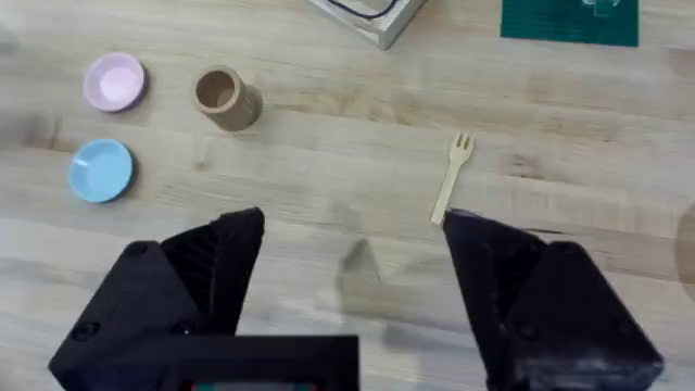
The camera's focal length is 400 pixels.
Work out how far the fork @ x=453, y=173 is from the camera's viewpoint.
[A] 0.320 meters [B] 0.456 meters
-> B
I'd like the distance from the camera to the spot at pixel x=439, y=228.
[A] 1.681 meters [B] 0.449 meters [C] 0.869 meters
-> B
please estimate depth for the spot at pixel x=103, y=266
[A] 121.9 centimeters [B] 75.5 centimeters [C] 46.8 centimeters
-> C
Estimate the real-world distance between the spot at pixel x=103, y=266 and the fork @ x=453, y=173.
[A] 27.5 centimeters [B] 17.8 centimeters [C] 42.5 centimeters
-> C
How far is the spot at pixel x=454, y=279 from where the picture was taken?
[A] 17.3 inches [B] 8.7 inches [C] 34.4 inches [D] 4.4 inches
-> A
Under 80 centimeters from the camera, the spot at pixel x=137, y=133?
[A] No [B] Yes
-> B
